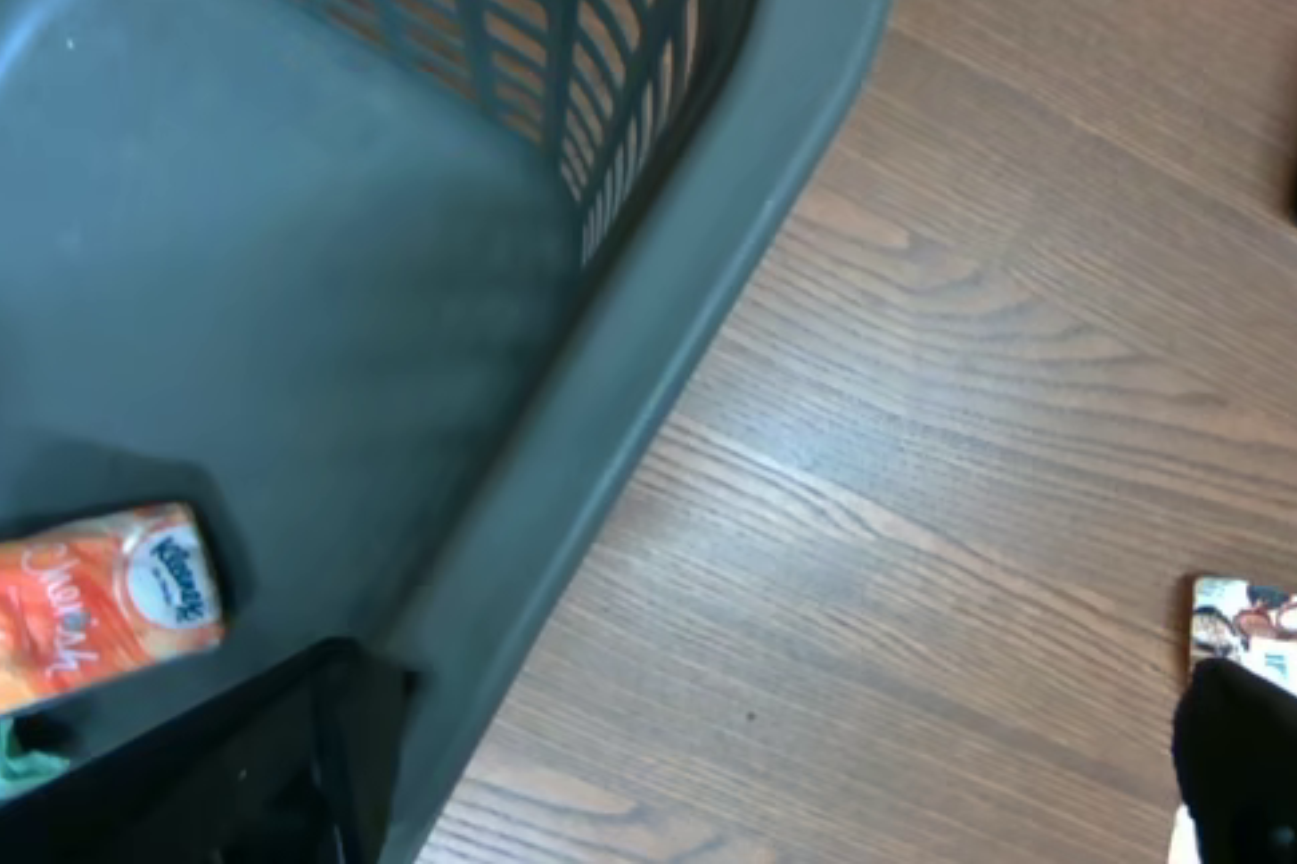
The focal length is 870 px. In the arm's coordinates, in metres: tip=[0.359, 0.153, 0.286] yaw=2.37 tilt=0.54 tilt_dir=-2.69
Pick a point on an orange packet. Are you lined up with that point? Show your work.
Orange packet: pixel (76, 605)
Spot straight below the gripper: (637, 493)
Error right in the picture ≈ -0.182 m
Error up in the picture ≈ -0.032 m
Picture right, in the arm's axes = (cos(yaw), sin(yaw)) = (cos(2.37), sin(2.37)) = (-0.717, 0.697)
Picture up, in the arm's axes = (-sin(yaw), cos(yaw)) = (-0.697, -0.717)
Move = error right × picture right + error up × picture up = -0.182 × (-0.717, 0.697) + (-0.032) × (-0.697, -0.717) = (0.153, -0.104) m
Target = tip + move = (0.359, 0.153) + (0.153, -0.104) = (0.512, 0.049) m
Distance to move = √(0.153² + (-0.104)²) = 0.185 m
Lined up (within 0.02 m)? 0.185 ≥ 0.02, so no
